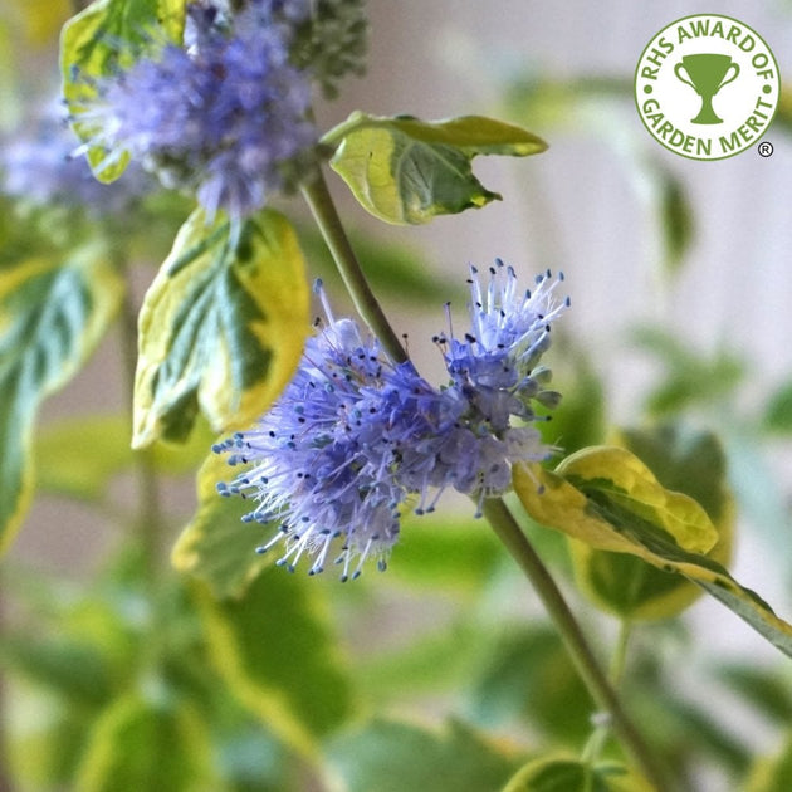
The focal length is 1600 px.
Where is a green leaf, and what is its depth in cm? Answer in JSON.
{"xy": [220, 326], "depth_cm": 19.8}
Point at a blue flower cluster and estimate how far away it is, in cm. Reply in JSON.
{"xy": [396, 428], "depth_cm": 19.6}
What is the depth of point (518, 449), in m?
0.198
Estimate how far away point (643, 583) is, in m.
0.262
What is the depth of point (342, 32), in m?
0.208
